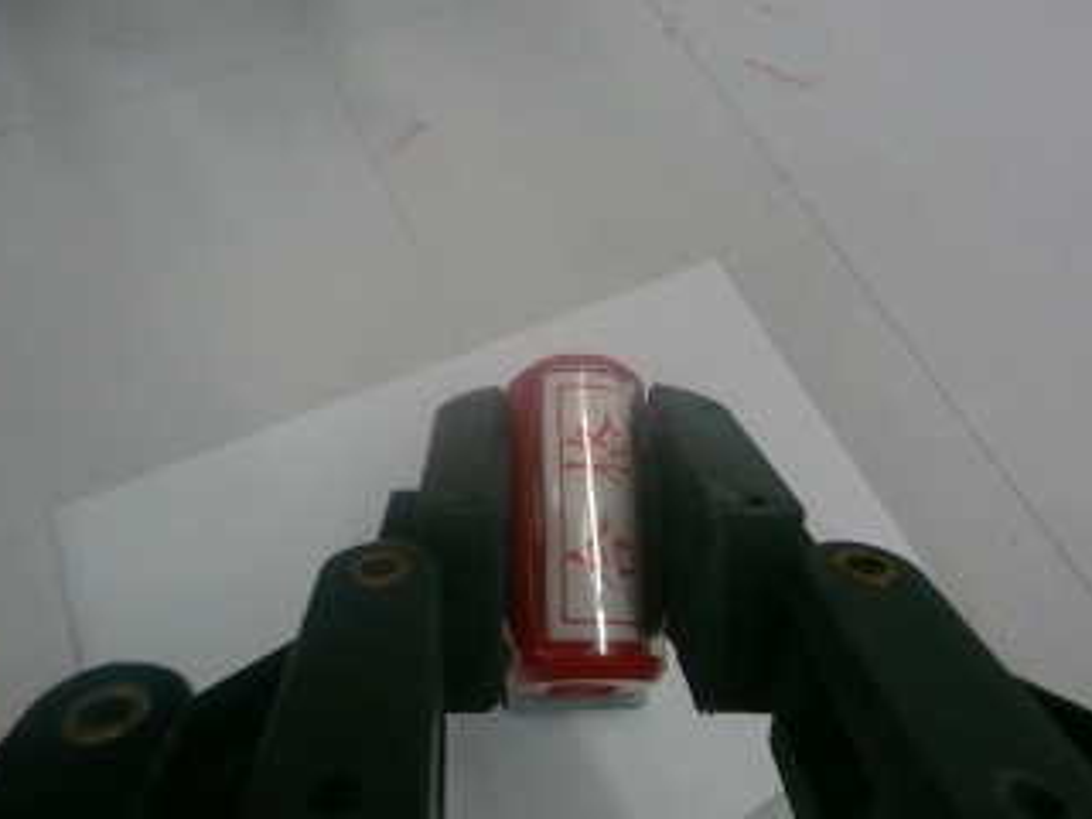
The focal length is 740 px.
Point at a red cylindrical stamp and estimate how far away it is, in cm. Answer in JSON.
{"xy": [585, 656], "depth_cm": 8.2}
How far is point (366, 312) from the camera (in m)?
0.16
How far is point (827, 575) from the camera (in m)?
0.07
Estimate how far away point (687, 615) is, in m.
0.08
